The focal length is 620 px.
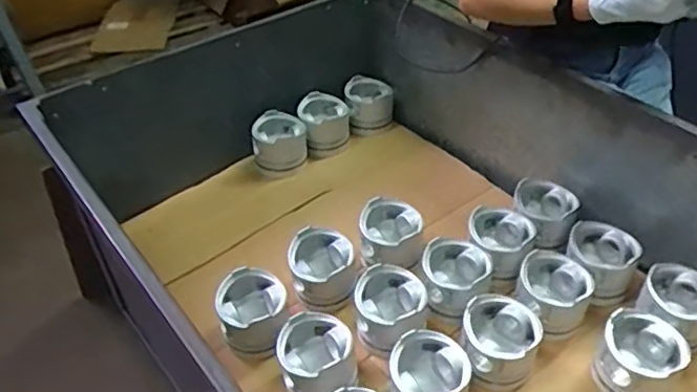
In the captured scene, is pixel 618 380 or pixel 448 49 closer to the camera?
pixel 618 380

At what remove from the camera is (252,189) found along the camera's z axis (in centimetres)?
118.2

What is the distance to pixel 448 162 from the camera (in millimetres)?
1249

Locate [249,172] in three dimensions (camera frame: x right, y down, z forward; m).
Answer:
(-0.192, -0.046, 1.194)

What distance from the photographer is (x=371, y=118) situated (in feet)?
4.301

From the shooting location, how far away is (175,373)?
45.77 inches

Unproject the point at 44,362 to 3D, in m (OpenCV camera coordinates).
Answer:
(-0.673, 0.369, 1.364)

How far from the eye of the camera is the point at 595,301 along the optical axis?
3.107ft

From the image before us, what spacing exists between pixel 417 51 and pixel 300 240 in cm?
46.5

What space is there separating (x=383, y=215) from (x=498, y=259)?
202 mm

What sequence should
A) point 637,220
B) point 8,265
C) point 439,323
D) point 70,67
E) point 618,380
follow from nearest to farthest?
point 618,380 → point 439,323 → point 637,220 → point 8,265 → point 70,67

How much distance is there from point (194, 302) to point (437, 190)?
50.6 cm

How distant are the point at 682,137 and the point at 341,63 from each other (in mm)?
656

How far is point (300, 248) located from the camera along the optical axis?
998mm

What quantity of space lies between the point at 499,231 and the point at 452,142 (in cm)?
28.7

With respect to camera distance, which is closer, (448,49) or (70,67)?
(448,49)

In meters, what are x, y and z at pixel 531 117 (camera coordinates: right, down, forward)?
(0.327, -0.140, 1.099)

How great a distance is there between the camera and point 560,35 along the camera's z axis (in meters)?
1.068

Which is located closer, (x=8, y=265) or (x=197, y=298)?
(x=197, y=298)

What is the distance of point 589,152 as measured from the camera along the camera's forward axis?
3.374 ft

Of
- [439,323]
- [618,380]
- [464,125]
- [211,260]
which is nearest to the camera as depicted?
[618,380]

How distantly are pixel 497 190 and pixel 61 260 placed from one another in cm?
104.1

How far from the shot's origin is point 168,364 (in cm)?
116.0
